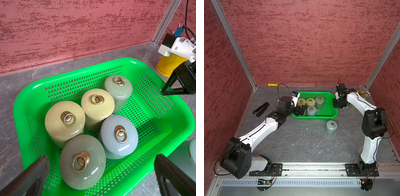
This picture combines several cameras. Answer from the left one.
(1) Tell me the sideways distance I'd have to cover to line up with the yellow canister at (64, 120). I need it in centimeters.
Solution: Roughly 7.3 centimetres to the left.
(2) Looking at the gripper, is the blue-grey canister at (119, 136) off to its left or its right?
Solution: Should be right.
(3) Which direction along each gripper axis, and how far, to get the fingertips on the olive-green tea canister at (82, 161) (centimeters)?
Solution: Approximately 3.1 centimetres to the left, 8.3 centimetres down and 5.6 centimetres forward.
